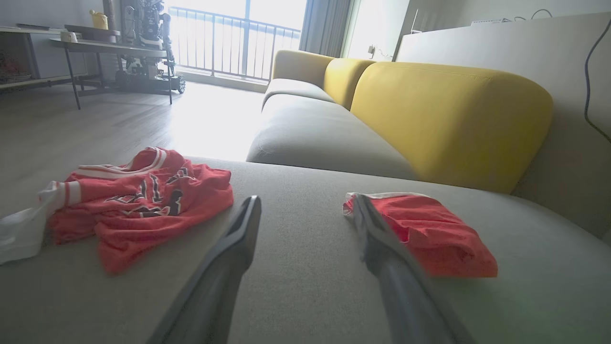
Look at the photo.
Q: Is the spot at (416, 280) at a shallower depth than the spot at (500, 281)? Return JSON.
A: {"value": true}
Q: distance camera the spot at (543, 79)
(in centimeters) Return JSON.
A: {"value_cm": 72.4}
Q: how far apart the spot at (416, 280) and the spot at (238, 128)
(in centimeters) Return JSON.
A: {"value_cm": 190.6}
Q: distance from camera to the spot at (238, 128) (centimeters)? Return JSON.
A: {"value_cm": 186.0}
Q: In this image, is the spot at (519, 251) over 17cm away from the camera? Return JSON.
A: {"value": true}
